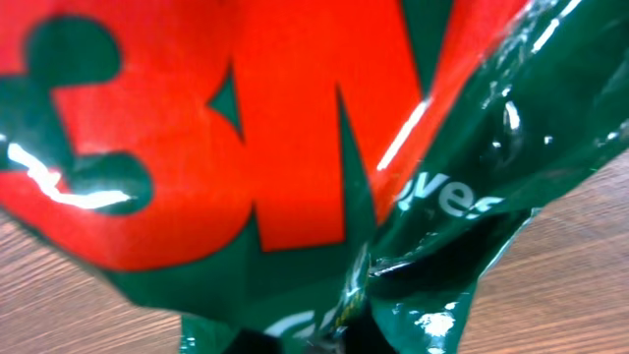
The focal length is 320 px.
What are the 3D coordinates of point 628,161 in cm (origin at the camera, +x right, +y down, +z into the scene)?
(7.3, -0.3, 7.2)

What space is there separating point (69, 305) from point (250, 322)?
94 millimetres

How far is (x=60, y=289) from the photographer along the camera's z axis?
0.364 feet

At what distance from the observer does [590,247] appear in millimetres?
86

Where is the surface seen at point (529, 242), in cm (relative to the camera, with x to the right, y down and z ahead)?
(6.0, 1.8, 8.7)

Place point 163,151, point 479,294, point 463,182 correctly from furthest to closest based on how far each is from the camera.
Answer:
point 479,294 → point 463,182 → point 163,151

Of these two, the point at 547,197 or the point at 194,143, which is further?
the point at 547,197

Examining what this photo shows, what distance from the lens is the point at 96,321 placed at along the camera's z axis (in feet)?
0.395

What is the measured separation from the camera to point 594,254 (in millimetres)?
87

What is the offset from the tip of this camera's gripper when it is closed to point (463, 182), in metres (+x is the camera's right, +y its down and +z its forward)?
(0.037, -0.033, -0.018)

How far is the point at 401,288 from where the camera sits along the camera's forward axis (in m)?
0.099

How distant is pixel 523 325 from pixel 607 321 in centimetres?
2.5

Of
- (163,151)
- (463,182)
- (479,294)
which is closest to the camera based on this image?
(163,151)

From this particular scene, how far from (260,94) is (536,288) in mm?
100

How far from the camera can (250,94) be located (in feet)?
0.181

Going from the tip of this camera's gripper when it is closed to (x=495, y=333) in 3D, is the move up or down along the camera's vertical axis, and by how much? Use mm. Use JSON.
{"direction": "down", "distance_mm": 20}

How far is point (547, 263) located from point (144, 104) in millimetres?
109

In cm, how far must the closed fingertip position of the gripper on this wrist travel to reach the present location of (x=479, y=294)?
5.3

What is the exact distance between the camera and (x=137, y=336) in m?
0.125

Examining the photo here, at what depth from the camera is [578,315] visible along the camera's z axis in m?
0.101

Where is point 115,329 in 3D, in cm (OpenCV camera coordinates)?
(-7.7, 6.0, 12.3)

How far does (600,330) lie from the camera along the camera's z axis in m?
0.104

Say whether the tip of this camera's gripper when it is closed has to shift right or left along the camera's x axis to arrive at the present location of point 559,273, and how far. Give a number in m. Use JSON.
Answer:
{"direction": "right", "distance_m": 0.073}

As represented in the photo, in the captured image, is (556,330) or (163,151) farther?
(556,330)

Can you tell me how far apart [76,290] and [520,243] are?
14.4cm
